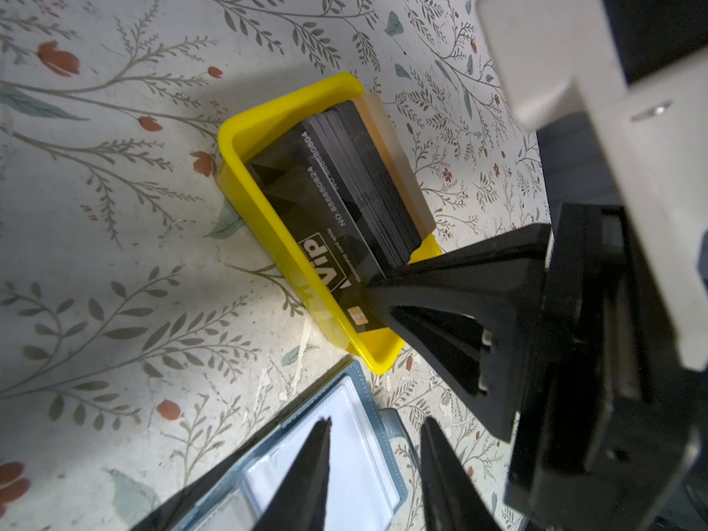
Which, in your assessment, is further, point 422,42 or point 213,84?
point 422,42

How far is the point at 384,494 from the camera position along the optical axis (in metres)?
0.19

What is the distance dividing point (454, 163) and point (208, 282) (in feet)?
0.87

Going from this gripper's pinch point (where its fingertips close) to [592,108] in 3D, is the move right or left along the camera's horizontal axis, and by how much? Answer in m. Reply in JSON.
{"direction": "right", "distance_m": 0.038}

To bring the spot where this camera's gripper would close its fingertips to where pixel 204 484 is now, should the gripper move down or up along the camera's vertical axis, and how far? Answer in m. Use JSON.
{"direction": "down", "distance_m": 0.040}

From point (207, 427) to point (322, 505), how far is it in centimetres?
7.9

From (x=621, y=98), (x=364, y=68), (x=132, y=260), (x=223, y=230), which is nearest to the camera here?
(x=621, y=98)

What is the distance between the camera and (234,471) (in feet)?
0.46

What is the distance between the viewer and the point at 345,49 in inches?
8.69

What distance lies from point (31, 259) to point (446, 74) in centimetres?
35.5

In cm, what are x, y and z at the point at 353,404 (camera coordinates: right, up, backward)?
(0.0, -8.0, -18.3)

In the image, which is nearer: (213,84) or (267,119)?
(267,119)

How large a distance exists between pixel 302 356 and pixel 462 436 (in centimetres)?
19.0

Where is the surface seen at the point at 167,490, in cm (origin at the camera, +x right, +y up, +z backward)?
(-7.6, -8.6, -12.7)

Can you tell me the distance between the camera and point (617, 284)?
71 millimetres

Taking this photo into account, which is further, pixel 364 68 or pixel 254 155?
pixel 364 68

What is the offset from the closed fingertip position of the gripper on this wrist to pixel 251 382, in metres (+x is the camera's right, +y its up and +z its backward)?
(-0.057, -0.004, -0.058)

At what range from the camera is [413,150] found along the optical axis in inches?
10.39

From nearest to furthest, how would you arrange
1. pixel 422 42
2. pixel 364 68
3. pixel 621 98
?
1. pixel 621 98
2. pixel 364 68
3. pixel 422 42

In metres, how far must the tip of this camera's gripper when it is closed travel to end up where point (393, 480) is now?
0.14

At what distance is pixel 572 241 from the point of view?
0.274 ft

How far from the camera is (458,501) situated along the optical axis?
62 mm

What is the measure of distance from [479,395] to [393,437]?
137 millimetres

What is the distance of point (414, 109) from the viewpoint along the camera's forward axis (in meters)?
0.27

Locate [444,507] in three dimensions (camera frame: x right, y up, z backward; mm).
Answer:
(20, -49, -63)

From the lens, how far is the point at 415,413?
231 mm

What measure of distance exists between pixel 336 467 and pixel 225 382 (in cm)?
7.9
